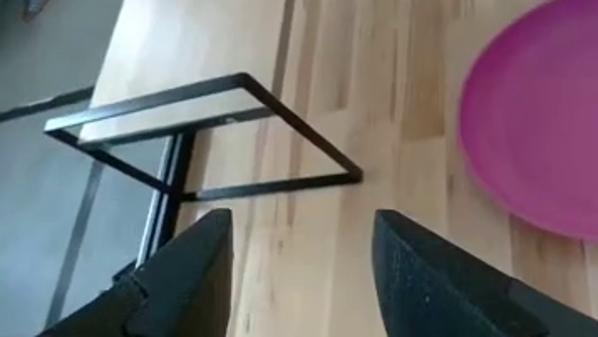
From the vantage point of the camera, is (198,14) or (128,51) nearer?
(198,14)

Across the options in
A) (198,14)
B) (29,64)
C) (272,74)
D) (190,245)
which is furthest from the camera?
(29,64)

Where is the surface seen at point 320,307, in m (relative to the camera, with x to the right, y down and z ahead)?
(0.016, 0.111, 0.442)

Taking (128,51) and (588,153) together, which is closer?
(588,153)

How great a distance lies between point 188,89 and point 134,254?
5.385ft

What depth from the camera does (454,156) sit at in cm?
43.8

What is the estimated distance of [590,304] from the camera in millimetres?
352

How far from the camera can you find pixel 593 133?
39.0 cm

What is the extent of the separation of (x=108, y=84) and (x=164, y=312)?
43.8cm

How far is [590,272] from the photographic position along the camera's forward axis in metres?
0.359

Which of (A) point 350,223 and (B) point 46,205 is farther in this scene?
(B) point 46,205

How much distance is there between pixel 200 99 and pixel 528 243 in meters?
0.250

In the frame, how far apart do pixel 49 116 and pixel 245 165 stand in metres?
2.381

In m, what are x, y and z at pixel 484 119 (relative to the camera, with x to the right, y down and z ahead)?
(0.141, -0.038, 0.425)

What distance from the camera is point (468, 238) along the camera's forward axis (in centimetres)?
40.7

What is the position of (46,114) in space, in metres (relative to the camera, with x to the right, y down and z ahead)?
(-1.268, -0.268, 2.615)

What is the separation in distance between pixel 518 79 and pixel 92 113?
1.088 ft

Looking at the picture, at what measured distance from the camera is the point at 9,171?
258.2cm

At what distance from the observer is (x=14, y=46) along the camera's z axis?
317.6cm

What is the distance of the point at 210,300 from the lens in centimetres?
8.0

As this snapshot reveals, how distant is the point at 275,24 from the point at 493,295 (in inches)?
13.27

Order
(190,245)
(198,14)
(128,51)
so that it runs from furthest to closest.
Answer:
(128,51) → (198,14) → (190,245)

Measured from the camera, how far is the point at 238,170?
1.804 feet
